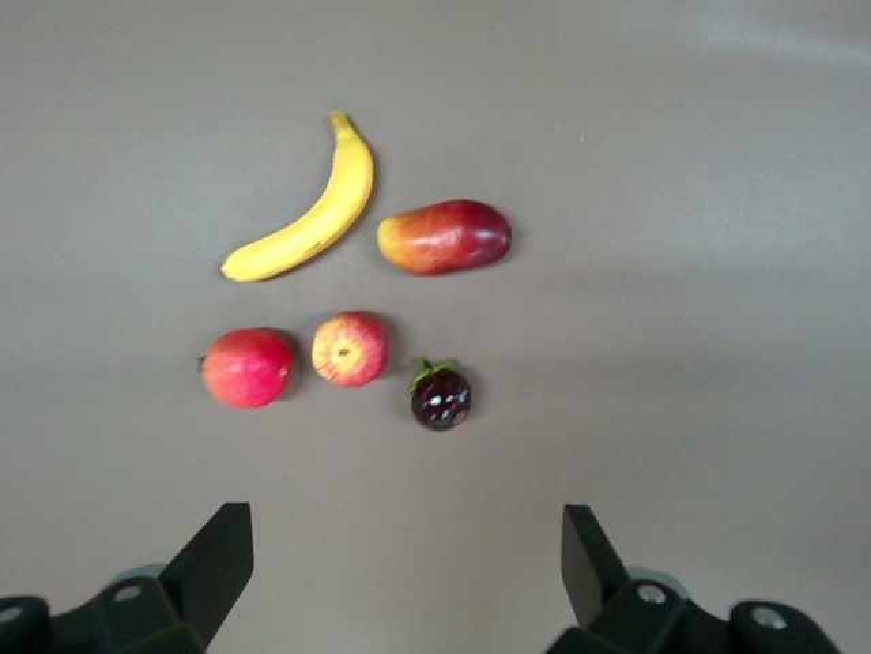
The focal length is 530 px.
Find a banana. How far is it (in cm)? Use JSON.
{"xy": [305, 218], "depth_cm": 49.5}
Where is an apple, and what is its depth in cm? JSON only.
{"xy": [350, 348], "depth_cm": 47.7}
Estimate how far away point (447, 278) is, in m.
0.53
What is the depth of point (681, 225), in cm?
50.7
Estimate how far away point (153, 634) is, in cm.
8.6
